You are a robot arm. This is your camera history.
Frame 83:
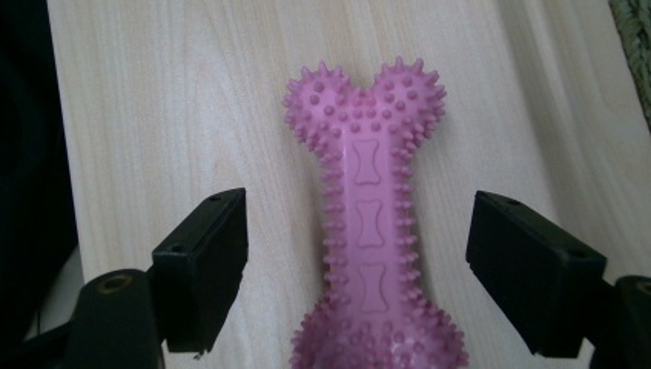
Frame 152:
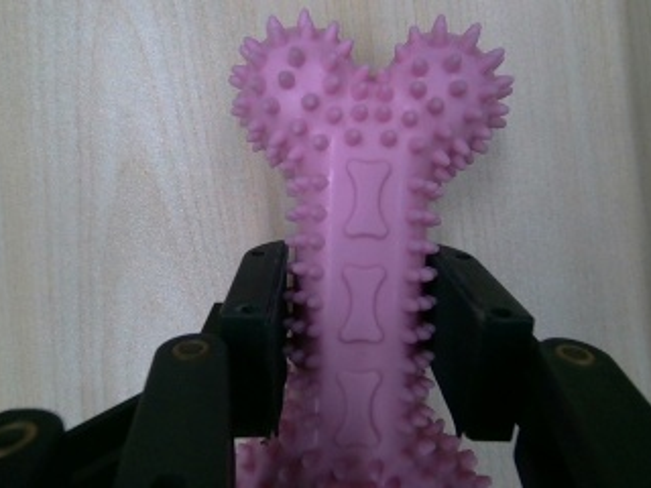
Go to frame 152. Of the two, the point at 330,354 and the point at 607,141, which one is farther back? The point at 607,141.
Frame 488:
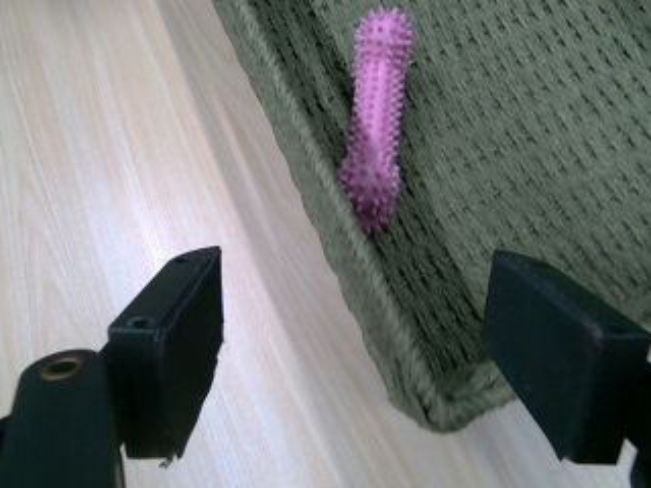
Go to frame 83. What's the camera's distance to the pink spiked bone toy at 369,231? Roughly 11 cm from the viewpoint.
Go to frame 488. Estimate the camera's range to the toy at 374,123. 23 cm.
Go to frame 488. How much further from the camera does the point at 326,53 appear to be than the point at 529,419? Estimated 7 cm.
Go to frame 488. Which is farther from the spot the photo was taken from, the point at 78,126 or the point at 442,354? That would be the point at 78,126.
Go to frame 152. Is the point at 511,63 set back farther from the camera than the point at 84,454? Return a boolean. true
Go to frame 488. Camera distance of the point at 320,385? 24 cm.
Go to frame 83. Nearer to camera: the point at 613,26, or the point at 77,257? It's the point at 613,26.
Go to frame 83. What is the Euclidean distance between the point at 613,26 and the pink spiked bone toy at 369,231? That's roughly 14 cm.
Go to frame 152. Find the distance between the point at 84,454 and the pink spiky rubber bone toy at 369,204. Roughly 5 cm.
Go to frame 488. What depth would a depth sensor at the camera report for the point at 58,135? Approximately 31 cm.
